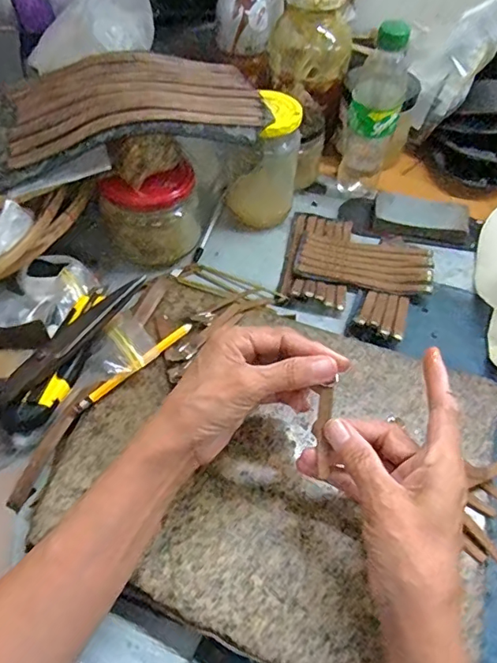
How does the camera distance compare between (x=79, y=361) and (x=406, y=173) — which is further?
(x=406, y=173)

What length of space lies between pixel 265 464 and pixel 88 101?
0.336m

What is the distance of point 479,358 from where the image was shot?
18.70 inches

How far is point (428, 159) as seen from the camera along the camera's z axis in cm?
64.6

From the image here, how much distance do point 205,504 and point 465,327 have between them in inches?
12.04

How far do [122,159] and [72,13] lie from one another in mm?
150

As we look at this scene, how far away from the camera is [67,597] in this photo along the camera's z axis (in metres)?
0.291

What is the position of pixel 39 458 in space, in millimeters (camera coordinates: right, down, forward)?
(-159, 97, 392)

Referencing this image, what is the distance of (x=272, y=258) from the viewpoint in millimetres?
560

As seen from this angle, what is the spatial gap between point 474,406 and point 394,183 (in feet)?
1.197

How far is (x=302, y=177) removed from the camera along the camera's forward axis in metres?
0.611

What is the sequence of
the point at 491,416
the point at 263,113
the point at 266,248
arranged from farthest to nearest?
the point at 266,248
the point at 263,113
the point at 491,416

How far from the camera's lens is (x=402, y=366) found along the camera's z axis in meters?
0.437

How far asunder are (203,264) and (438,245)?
0.847ft

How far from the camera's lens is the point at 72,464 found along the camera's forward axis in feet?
1.236

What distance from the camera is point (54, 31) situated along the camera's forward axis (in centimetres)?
48.0

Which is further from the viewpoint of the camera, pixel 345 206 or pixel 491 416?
pixel 345 206

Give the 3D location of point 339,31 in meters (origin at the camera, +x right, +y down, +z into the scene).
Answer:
(0.104, -0.343, 0.589)

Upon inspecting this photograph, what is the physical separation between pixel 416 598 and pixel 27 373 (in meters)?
0.313

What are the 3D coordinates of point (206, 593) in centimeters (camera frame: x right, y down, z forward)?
(-2.7, 16.7, 32.8)

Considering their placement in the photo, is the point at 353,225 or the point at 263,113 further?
the point at 353,225

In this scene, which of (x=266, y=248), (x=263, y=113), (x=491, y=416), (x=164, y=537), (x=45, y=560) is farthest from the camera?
(x=266, y=248)

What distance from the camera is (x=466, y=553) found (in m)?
0.344
